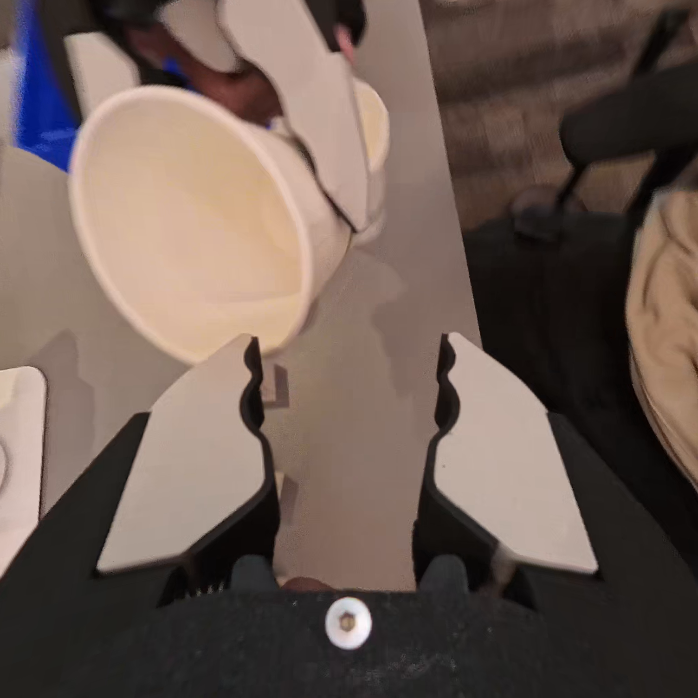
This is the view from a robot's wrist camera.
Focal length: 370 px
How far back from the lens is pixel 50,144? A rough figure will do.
38 centimeters.
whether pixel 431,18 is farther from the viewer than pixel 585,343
Yes.
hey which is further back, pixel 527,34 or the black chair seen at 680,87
Pixel 527,34.
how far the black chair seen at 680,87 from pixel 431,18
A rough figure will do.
124 centimeters.
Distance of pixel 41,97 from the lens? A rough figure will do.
41 centimeters.
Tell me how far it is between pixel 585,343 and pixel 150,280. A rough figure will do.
49 centimeters.
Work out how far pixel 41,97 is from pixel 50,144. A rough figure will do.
9 centimeters.
